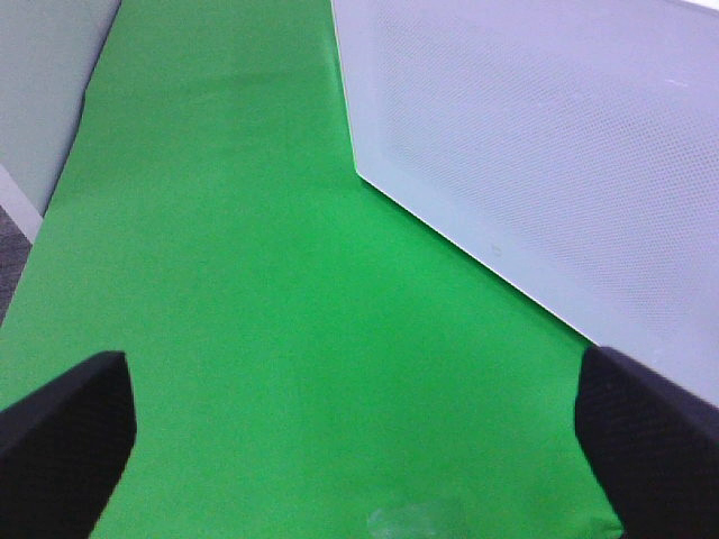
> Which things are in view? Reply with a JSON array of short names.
["green surface", "pale grey panel", "two dark gripper fingers", "pale translucent patch at the bottom edge", "grey strip at the left edge"]
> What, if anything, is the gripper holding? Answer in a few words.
Nothing
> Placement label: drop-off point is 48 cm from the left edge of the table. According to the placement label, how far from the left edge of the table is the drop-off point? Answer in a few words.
48 cm
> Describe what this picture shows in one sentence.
Two dark gripper fingers reach in from the lower left and right over a mostly empty bright green surface, with a pale grey panel at the upper right.
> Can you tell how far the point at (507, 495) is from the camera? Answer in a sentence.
The point at (507, 495) appears at a camera distance of 13.4 inches.
